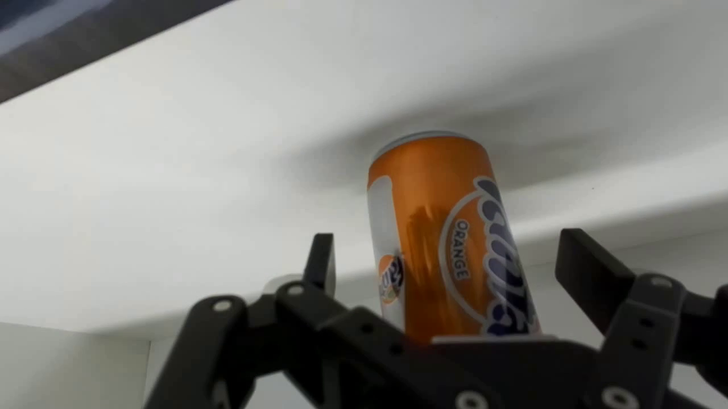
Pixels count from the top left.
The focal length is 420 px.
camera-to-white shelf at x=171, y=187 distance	184mm
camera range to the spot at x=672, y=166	214mm
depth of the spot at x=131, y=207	195mm
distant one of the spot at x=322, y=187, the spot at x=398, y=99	the spot at x=322, y=187
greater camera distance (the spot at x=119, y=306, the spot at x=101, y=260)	the spot at x=119, y=306
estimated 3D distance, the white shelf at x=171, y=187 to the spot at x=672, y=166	246mm
